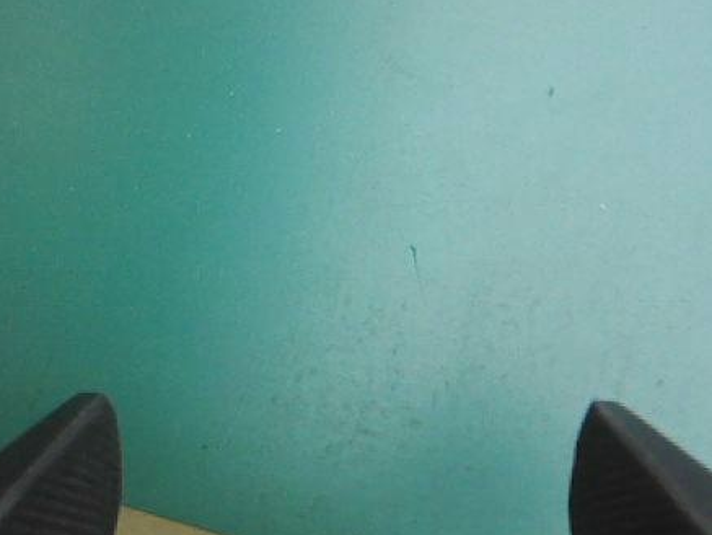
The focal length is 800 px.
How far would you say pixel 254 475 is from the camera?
0.33m

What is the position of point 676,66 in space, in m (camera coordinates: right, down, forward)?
(0.133, -0.084, 0.337)

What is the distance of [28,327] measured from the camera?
0.36 meters

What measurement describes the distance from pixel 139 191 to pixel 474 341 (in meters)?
0.16

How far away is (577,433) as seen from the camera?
31.4 cm

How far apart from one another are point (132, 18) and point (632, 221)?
0.24 m

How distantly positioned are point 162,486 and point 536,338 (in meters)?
0.16

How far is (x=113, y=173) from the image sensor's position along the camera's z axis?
14.36 inches

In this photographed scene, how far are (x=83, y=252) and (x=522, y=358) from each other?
0.20m

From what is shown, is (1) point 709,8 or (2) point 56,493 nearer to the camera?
(2) point 56,493

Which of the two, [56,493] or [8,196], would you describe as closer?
[56,493]

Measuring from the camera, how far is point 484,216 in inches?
13.24

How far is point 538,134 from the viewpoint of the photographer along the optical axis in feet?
1.11

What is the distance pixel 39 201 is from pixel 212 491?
15.4 cm

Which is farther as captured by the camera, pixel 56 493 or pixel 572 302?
pixel 572 302

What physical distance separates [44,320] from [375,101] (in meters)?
0.17

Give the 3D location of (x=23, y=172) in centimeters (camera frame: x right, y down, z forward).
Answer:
(-15.4, -4.4, 37.1)

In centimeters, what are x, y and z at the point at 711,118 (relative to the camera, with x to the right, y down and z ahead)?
(14.4, -6.1, 33.1)

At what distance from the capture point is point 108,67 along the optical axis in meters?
0.38

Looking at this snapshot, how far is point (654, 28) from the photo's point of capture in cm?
34.2

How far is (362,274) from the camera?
33.9 centimetres
